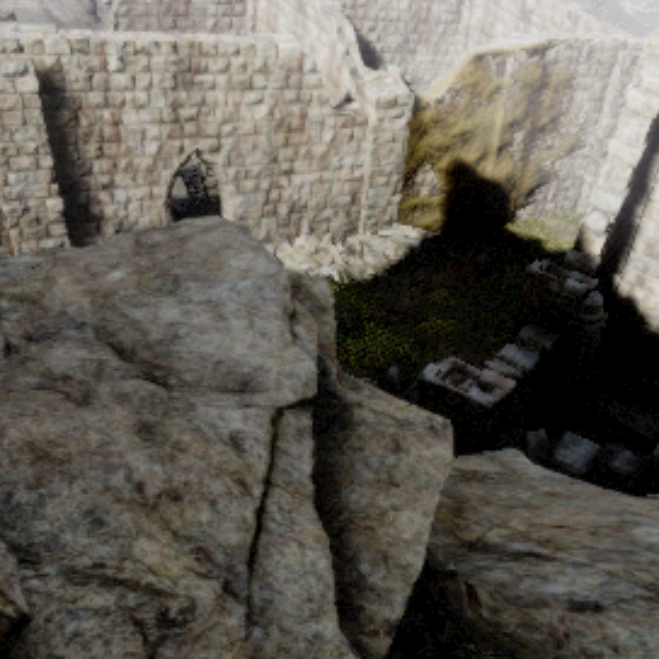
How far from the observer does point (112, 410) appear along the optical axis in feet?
13.9

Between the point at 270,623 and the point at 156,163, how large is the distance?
67.4 ft

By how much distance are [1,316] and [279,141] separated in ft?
63.2

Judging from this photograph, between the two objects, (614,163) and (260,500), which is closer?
(260,500)

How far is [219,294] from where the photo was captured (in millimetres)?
5553

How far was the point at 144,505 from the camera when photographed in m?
3.73

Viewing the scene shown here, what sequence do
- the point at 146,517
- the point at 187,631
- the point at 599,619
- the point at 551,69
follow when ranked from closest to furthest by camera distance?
1. the point at 187,631
2. the point at 146,517
3. the point at 599,619
4. the point at 551,69

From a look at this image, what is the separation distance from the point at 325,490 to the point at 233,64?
19.3m

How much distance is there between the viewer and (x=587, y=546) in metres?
6.43

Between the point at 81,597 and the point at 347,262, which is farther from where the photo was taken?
the point at 347,262

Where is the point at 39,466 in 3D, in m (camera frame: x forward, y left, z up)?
(3.87, 1.32, -0.67)

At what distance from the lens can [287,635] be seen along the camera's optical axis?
3241 mm

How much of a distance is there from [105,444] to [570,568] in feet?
12.6

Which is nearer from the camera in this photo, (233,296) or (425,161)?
(233,296)

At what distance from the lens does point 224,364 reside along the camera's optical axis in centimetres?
484

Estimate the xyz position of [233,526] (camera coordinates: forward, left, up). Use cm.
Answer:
(369, 43, -94)

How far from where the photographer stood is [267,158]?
78.4 feet

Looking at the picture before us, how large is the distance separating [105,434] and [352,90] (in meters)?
23.2

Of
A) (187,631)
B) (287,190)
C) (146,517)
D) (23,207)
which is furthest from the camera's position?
(287,190)

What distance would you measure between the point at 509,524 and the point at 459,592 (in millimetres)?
1968

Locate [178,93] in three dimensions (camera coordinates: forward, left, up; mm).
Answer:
(21954, 3596, 5796)

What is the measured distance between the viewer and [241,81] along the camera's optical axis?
22428 millimetres

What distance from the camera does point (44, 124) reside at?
20.8 metres
